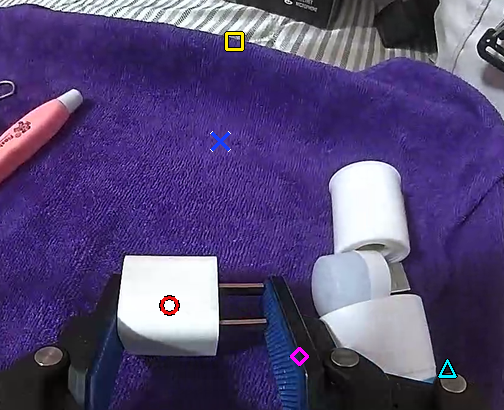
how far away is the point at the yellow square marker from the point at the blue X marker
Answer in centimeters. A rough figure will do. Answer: 5
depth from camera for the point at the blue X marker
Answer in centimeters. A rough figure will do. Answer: 16
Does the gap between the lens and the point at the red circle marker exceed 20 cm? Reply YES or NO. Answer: NO
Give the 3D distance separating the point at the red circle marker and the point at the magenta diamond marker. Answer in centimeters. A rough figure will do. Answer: 4
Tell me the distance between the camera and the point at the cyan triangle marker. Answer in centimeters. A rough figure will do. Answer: 11
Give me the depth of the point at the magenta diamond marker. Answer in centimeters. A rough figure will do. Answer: 8
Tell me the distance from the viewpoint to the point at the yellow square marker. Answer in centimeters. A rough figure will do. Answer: 16
